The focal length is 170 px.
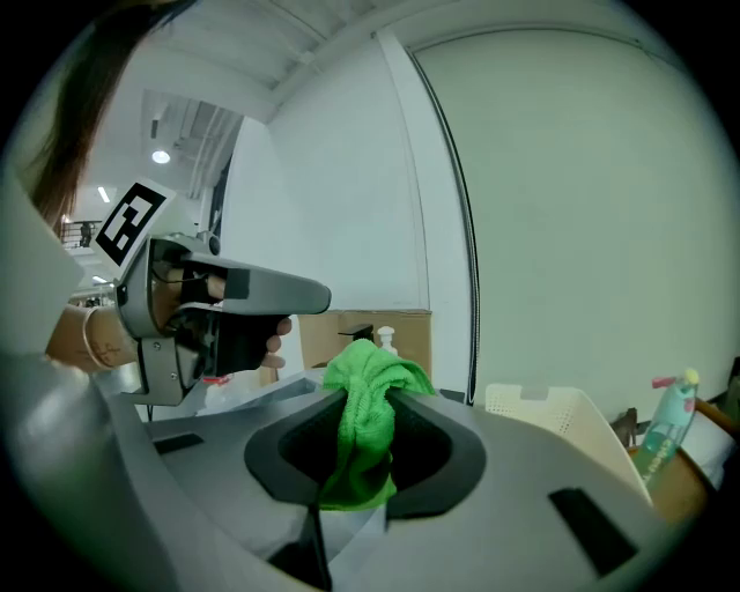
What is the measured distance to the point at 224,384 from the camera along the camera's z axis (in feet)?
2.18

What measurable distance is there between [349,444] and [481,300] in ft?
1.99

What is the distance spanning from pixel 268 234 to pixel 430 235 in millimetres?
981

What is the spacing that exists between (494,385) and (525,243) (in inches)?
17.81

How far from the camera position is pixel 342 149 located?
609 mm

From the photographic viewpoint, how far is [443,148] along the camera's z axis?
37.6 centimetres

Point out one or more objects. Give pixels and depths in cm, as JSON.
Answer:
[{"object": "green towel", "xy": [364, 423], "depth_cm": 8.6}]

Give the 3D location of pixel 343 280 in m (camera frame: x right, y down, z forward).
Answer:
(-0.100, -0.068, 0.630)

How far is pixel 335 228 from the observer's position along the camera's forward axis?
0.64 m

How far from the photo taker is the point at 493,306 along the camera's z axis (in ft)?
1.70

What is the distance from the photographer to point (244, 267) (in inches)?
3.78

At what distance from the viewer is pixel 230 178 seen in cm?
168.6

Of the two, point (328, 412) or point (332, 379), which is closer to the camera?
point (328, 412)

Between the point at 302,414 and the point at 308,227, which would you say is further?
the point at 308,227

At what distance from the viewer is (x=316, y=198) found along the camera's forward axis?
0.70m

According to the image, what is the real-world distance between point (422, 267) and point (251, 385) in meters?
1.23

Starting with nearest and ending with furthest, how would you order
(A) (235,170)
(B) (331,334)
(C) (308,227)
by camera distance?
(B) (331,334) → (C) (308,227) → (A) (235,170)

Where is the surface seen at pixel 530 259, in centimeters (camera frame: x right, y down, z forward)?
(51.4, -12.8, 44.1)
